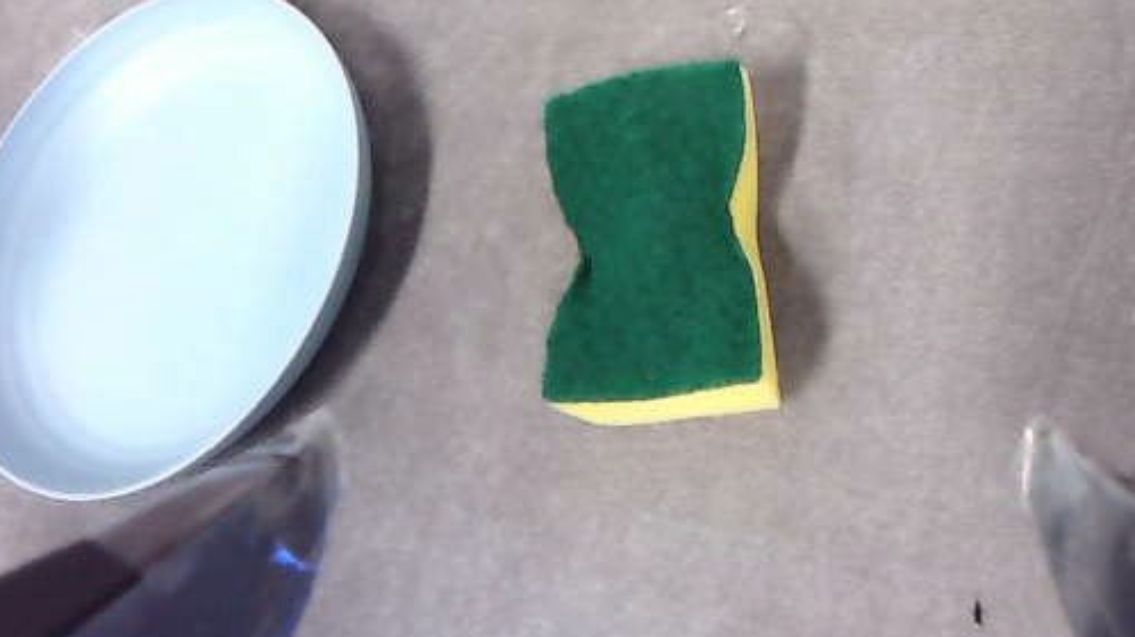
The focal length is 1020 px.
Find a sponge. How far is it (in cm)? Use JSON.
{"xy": [660, 333], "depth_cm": 28.1}
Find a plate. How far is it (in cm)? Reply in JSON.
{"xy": [164, 228], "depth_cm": 40.4}
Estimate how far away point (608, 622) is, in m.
0.298
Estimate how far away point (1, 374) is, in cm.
39.2
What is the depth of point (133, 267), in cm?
40.4
